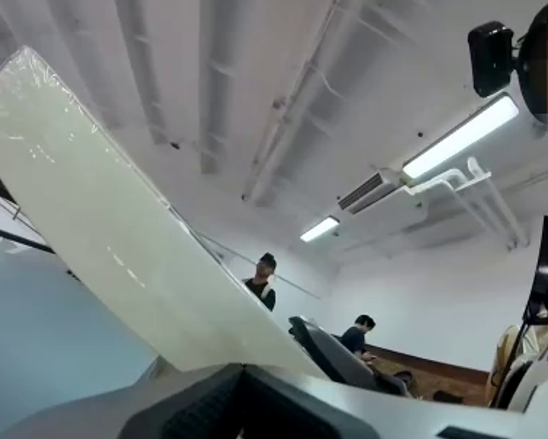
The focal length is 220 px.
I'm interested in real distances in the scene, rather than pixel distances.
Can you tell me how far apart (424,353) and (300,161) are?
3317 millimetres

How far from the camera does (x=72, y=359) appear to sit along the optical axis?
11.93 inches

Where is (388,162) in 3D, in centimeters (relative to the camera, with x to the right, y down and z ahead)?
(147.8, -76.4, 276.8)

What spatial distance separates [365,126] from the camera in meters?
2.554

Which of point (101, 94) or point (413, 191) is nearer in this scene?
point (413, 191)

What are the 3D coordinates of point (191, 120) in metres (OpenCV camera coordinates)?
(-1.457, -1.878, 3.811)

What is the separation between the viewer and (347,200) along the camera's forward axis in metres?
2.871

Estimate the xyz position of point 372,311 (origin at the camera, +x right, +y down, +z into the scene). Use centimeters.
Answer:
(184.4, 160.9, 366.7)

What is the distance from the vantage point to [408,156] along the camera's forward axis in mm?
2539

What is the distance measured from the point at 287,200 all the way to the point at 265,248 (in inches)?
48.71

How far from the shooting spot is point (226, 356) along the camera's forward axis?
95 mm

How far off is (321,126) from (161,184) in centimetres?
372.0

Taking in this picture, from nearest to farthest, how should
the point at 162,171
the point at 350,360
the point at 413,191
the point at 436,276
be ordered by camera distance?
the point at 350,360, the point at 413,191, the point at 436,276, the point at 162,171

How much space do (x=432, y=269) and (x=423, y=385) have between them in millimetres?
1769

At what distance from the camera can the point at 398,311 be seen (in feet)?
10.467

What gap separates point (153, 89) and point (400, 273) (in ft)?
17.835

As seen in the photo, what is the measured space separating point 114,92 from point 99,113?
97.7 centimetres

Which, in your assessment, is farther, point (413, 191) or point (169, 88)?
point (169, 88)

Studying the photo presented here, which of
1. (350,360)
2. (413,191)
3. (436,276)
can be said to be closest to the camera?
(350,360)

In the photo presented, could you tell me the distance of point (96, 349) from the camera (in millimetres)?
417

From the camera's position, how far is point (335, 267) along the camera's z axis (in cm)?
539.5

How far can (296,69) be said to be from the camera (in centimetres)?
226.9

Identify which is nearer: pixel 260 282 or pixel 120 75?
pixel 260 282
